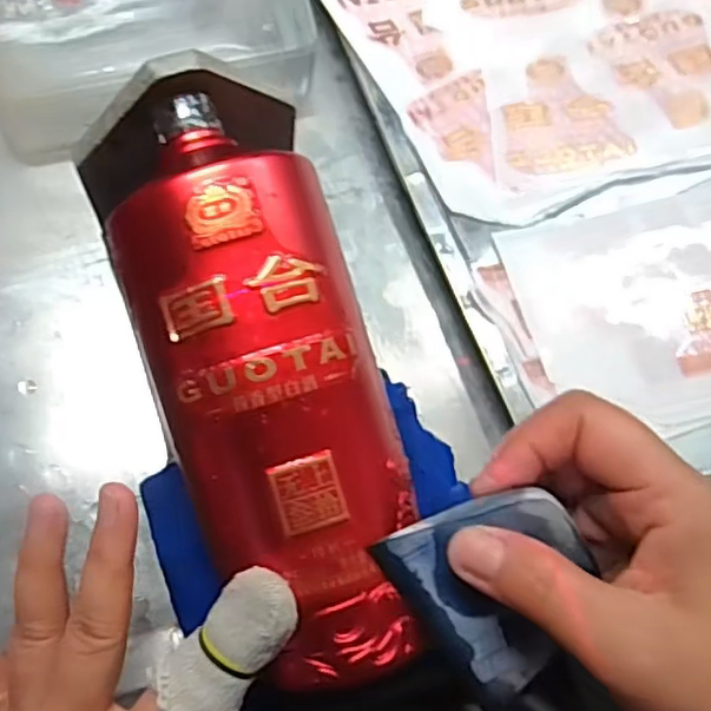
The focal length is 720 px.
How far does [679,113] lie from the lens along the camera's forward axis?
44.1 centimetres

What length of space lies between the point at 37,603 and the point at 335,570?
10.3 cm

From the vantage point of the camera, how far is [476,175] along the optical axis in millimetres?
408

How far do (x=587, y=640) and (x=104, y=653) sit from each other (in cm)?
15.0

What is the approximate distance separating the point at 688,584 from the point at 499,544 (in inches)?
2.03

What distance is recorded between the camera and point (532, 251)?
40.0cm

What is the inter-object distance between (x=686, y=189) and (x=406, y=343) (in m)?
0.177

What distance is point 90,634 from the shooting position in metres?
0.229

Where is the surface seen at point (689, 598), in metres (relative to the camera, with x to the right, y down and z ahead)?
(0.092, 0.070, 0.228)

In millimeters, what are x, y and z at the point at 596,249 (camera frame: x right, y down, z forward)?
(119, -56, 406)

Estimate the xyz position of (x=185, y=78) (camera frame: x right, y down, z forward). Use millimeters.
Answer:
(-67, -107, 270)

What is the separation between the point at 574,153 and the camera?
0.425 meters

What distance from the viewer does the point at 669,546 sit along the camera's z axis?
9.15 inches

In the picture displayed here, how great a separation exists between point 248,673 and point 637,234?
30.3cm

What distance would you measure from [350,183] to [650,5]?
21.4 centimetres

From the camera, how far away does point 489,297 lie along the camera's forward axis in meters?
0.374

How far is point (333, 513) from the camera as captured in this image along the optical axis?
23.7 cm

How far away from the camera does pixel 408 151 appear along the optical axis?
0.395 metres
